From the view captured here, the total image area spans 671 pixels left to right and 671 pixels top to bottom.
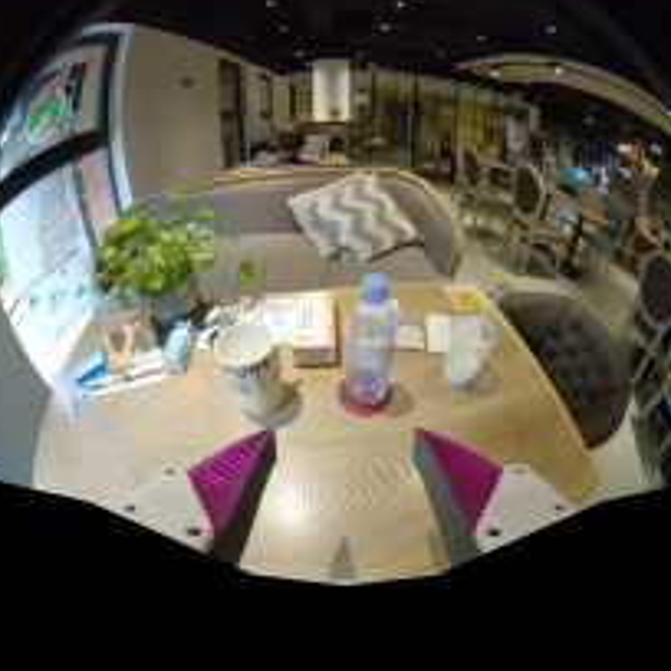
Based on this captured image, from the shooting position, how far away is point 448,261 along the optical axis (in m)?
1.14

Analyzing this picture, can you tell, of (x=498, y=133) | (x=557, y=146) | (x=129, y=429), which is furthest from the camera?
(x=498, y=133)

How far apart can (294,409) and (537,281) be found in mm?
2664

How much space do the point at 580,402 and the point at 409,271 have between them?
85.9cm

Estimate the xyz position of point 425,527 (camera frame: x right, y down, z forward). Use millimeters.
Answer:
(116, 257, 302)

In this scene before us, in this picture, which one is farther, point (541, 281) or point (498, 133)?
point (498, 133)

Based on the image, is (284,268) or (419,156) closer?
(284,268)

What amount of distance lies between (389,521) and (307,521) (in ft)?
0.35

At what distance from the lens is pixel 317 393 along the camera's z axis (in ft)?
1.57

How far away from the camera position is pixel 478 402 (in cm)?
44.7

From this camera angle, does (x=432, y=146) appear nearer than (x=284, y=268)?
No

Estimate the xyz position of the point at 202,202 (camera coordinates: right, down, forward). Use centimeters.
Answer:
(-73.3, -71.2, 131.7)

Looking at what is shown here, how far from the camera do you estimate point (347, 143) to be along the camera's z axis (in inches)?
157.04

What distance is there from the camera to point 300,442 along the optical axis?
1.347 feet

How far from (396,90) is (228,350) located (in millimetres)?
6375

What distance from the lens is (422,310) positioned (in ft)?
2.09

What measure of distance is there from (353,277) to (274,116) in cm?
568.7

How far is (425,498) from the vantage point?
33.6cm

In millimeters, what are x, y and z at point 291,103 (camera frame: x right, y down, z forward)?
(-1014, -4898, 4543)

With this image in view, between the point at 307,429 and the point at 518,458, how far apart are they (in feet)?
1.13

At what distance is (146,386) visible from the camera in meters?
0.48

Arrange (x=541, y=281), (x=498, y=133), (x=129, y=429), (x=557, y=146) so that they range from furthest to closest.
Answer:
(x=498, y=133) > (x=557, y=146) > (x=541, y=281) > (x=129, y=429)

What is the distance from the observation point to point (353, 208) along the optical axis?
121.3 centimetres
